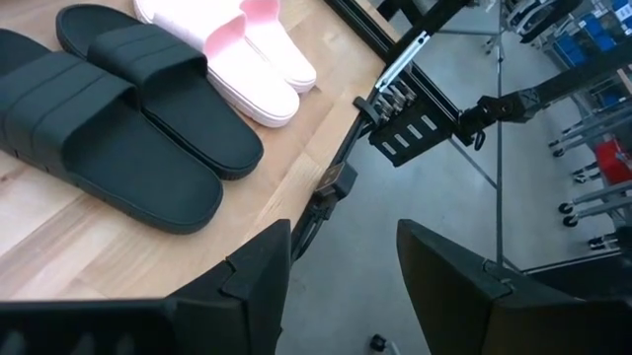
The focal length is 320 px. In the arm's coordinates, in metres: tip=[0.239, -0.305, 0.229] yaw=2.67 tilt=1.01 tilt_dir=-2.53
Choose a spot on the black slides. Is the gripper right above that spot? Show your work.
Black slides: pixel (128, 107)
Going straight down, the gripper lands at: (168, 305)
Offset right in the image ≈ -0.077 m
Offset up in the image ≈ 0.167 m
Image right, in the arm's axes = (cos(yaw), sin(yaw)) = (cos(2.67), sin(2.67)) = (-0.891, 0.454)
Image up, in the arm's axes = (-sin(yaw), cos(yaw)) = (-0.454, -0.891)
Move = offset right * image right + offset up * image up = -0.077 * (-0.891, 0.454) + 0.167 * (-0.454, -0.891) = (-0.007, -0.184) m
Target = tip + move = (0.239, -0.305) + (-0.007, -0.184) = (0.232, -0.489) m
Distance to move = sqrt((-0.007)^2 + (-0.184)^2) = 0.184 m
Lined up (within 0.02 m)? 0.184 >= 0.02, so no
